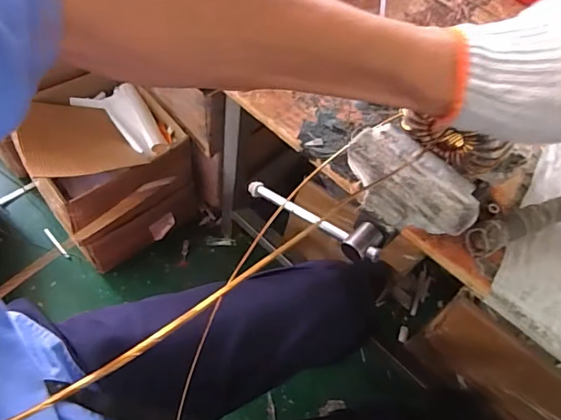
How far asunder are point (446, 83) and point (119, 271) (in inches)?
44.27

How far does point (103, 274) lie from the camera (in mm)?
1209

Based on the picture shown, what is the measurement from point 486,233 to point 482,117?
227 millimetres

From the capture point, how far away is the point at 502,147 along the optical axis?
338 mm

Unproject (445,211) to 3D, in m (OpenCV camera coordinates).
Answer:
(0.119, 0.001, 0.358)

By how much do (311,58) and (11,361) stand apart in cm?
35.6

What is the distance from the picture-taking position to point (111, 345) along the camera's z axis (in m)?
0.495

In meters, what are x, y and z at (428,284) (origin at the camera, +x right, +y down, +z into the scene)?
(0.386, 0.197, 1.281)

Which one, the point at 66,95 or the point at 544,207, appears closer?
the point at 544,207

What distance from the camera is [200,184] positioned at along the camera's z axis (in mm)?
1298

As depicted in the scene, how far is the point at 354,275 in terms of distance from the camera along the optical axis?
0.571 metres

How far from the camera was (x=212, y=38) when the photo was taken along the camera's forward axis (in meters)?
0.260

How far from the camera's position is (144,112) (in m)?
1.103

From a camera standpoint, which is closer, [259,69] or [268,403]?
[259,69]

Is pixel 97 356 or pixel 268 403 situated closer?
pixel 97 356

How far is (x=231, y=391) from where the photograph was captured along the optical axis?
1.825 ft

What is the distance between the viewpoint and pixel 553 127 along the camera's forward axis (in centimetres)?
25.4

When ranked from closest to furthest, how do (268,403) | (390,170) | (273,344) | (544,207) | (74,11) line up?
(74,11) < (390,170) < (544,207) < (273,344) < (268,403)

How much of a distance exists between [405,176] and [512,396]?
74.0 cm

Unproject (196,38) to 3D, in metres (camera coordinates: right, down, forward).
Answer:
(-0.047, -0.095, 0.259)

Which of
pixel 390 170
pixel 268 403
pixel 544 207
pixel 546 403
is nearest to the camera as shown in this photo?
pixel 390 170

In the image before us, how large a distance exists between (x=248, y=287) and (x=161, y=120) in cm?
66.6

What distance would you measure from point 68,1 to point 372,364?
1.068 meters
